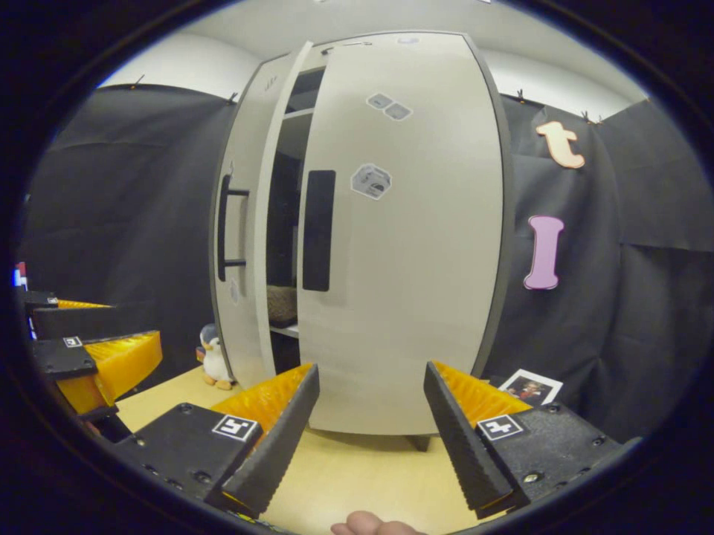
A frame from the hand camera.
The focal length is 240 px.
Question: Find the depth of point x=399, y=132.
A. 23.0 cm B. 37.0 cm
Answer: A

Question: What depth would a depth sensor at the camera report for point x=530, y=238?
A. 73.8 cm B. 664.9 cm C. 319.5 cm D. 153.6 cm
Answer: A

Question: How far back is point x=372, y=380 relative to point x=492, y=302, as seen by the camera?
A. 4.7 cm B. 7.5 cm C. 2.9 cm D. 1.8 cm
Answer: A

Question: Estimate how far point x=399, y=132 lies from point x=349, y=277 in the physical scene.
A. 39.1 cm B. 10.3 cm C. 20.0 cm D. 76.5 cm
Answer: C

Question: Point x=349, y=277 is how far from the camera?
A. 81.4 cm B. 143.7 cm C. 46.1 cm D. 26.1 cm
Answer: D

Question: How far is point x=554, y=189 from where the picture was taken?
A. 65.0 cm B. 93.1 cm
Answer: A

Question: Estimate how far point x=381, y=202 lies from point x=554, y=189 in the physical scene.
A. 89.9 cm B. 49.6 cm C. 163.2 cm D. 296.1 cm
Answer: A

